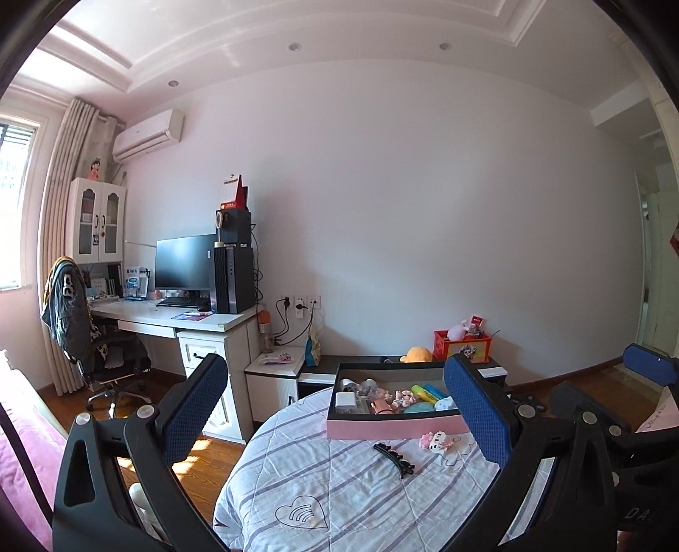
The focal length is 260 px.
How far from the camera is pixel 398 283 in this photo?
1575 mm

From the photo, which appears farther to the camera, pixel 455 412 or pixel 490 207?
pixel 490 207

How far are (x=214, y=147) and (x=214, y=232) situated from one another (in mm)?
669

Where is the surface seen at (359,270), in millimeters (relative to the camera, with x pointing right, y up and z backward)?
(154, 56, -1593)

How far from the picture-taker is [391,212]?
155.4 centimetres

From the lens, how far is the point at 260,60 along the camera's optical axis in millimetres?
1418

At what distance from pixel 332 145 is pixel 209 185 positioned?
92.3 cm

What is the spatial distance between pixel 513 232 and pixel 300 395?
5.640 feet

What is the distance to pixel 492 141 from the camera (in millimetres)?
1447

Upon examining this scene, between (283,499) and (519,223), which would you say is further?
(519,223)

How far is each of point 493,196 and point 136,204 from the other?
2.861m

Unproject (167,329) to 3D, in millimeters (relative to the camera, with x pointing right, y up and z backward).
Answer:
(-873, -261, -1153)

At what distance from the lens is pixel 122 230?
1.785 m

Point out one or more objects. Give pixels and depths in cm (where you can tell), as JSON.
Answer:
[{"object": "white desk", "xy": [178, 325], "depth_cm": 115.4}, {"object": "black hair clip", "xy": [394, 457], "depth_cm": 34.1}, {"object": "pink cat toy", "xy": [437, 440], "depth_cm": 35.7}, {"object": "striped cloth", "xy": [340, 488], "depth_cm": 28.6}, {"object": "pink box", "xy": [393, 427], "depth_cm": 40.0}, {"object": "office chair", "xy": [81, 323]}]

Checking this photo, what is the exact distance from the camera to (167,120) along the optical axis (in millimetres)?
1494

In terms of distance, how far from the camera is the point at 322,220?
5.236 feet

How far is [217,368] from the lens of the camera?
9.6 cm

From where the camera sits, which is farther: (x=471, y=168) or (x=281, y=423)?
(x=471, y=168)
